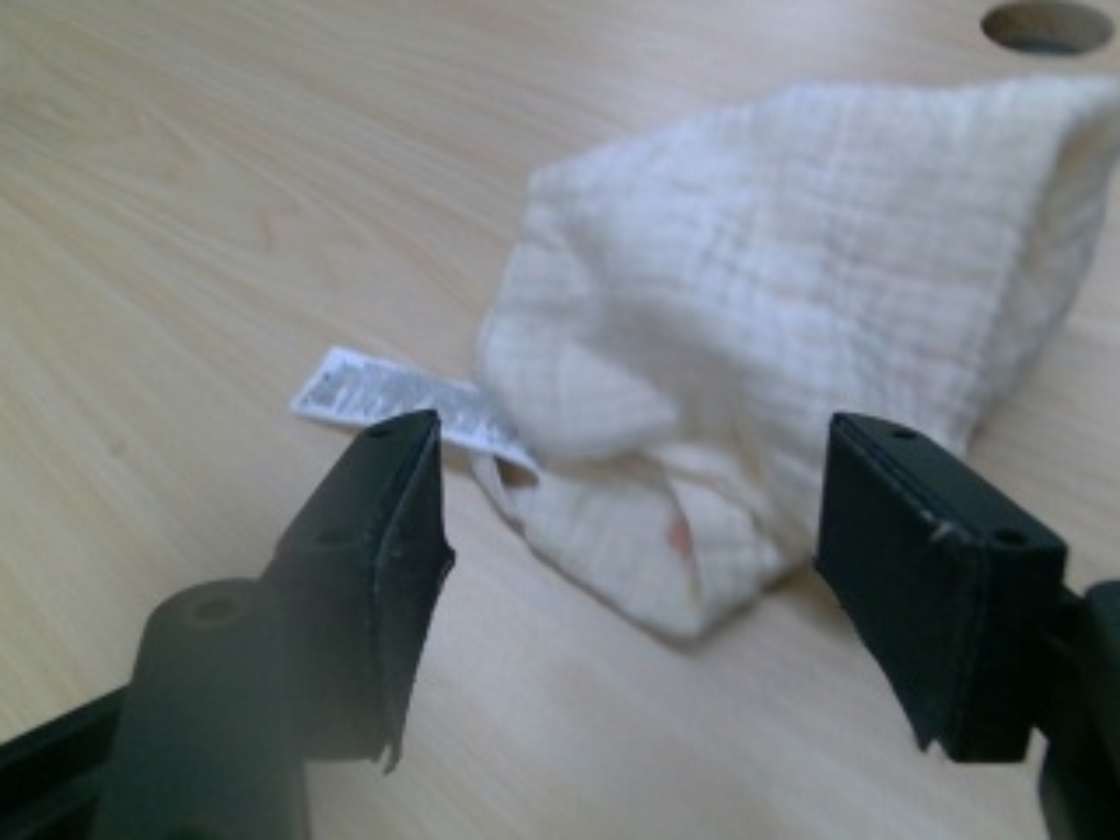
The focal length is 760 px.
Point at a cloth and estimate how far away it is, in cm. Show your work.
Location: (803, 299)
Opposite edges: (489, 499), (1082, 77)
Size in pixels = √((1082 − 489)² + (499 − 77)²) = 728 px
Real size ≈ 17.4 cm
Distance = focal length × real size / size in pixels = 760 × 17.4 / 728 = 18.2 cm
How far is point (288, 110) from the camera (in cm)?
34.8
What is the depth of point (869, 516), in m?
0.089
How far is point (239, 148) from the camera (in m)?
0.335
